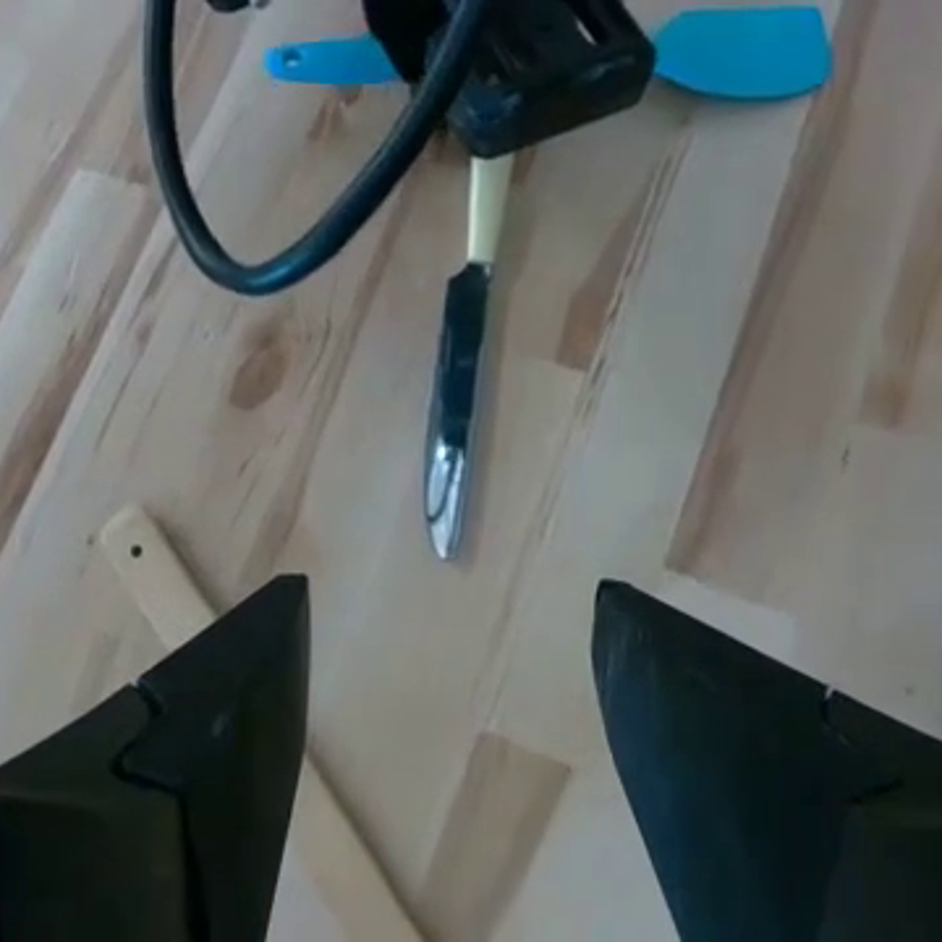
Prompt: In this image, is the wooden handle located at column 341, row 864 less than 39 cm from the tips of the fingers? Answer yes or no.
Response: yes

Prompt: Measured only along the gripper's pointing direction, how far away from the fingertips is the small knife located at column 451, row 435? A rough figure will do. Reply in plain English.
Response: Roughly 19 cm.

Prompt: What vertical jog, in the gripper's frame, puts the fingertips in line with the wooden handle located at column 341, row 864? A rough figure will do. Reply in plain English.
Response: Shift 15 cm down.

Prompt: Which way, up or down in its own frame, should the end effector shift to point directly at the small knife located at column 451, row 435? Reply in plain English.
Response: You'd move down.

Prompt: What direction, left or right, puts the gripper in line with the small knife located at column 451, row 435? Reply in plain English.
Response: That's right.

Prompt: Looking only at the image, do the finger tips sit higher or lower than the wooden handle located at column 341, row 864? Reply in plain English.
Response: In the image, the finger tips appear higher than the wooden handle located at column 341, row 864.

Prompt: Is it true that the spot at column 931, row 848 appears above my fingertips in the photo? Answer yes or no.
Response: No.

